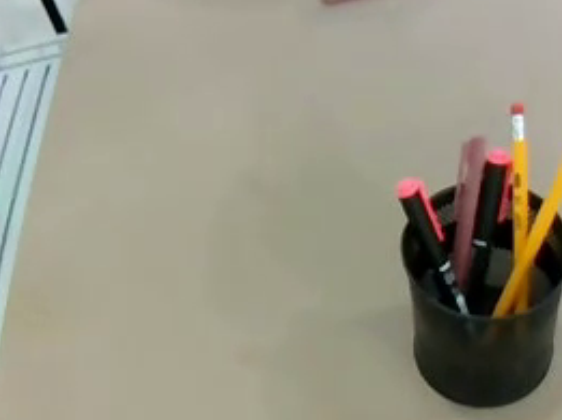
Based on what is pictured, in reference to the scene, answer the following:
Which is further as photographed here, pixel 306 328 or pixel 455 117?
pixel 455 117

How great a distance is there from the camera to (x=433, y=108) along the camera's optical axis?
0.57 metres

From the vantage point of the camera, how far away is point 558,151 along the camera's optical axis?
0.53 m

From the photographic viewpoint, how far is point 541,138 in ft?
1.76

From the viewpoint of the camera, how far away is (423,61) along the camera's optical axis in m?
0.61

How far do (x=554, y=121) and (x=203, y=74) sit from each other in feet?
0.94

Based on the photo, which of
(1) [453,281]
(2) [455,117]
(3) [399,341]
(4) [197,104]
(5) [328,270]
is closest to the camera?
(1) [453,281]

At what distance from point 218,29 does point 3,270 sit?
1.036ft

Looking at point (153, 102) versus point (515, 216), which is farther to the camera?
point (153, 102)

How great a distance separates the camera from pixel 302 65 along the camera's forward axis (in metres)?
0.63

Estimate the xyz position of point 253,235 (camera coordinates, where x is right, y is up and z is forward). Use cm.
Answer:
(-1.9, -1.7, 53.1)

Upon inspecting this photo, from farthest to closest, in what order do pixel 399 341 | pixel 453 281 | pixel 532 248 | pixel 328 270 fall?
pixel 328 270 > pixel 399 341 > pixel 453 281 > pixel 532 248

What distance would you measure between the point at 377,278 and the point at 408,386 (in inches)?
3.06

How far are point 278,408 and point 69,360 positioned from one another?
0.487ft

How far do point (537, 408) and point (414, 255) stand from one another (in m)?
0.12

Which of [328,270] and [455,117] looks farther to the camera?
[455,117]

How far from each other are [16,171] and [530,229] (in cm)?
61.9

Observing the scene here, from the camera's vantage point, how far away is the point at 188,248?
53.4cm

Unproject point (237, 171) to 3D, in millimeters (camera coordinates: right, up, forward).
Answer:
(-31, 29, 572)

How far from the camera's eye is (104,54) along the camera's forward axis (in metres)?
0.70

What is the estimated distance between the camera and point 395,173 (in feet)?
1.78

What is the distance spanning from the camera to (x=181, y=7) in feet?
2.37

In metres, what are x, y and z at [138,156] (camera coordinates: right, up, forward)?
(-0.110, 0.043, 0.604)
